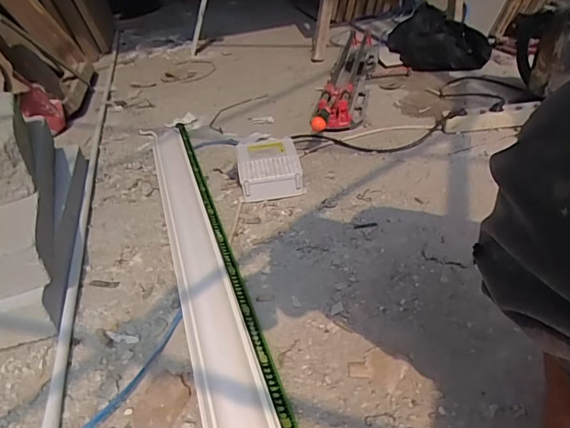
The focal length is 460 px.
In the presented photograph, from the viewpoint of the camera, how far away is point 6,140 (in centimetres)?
74.3

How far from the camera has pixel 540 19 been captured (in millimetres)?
1200

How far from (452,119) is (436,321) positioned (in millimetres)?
695

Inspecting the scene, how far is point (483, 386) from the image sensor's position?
581 millimetres

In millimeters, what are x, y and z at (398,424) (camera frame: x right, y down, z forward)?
(136, 253, 547)

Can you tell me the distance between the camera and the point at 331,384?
23.65 inches

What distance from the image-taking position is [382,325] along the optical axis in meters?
0.68

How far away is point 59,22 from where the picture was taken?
1.77 m

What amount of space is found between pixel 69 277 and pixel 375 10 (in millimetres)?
2162

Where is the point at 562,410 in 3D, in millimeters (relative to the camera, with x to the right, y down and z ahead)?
(217, 154, 358)

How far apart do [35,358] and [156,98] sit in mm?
1137

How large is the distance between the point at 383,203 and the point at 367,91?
654 mm

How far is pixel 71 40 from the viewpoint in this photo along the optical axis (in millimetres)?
1823

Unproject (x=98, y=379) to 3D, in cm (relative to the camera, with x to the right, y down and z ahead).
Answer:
(-26.4, 23.4, 64.4)

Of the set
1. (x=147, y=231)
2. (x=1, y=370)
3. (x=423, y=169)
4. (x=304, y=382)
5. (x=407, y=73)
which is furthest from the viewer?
(x=407, y=73)

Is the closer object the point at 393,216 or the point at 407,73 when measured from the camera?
the point at 393,216

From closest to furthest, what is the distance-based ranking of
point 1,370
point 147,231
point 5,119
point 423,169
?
1. point 1,370
2. point 5,119
3. point 147,231
4. point 423,169

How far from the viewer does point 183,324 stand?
2.314 ft

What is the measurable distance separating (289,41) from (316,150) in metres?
1.13

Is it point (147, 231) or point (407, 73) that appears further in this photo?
point (407, 73)

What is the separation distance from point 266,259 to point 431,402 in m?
0.37

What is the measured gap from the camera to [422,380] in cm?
59.5

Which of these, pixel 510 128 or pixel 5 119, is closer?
pixel 5 119
